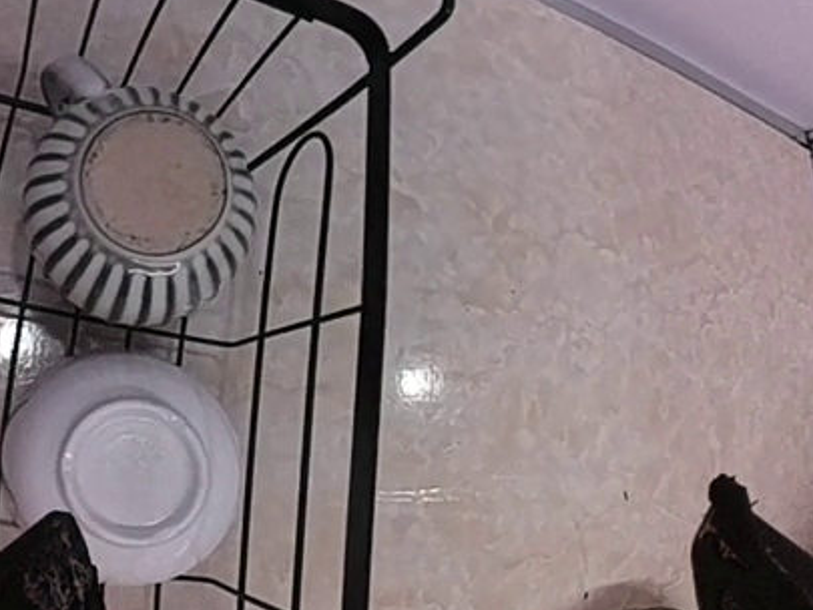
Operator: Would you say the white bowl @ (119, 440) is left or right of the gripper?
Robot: Left.
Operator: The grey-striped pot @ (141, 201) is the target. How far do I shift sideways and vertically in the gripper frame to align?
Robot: 0.091 metres left, 0.027 metres down.
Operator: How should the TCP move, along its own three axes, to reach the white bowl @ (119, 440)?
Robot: 0.102 metres left, 0.107 metres down, 0.124 metres forward.
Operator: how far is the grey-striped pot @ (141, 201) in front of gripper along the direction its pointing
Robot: 0.171 metres.
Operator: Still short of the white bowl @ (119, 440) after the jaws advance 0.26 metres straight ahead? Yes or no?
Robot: No.
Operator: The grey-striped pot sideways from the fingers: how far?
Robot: 0.091 metres left.
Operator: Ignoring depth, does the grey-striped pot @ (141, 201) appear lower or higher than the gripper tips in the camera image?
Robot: Higher.
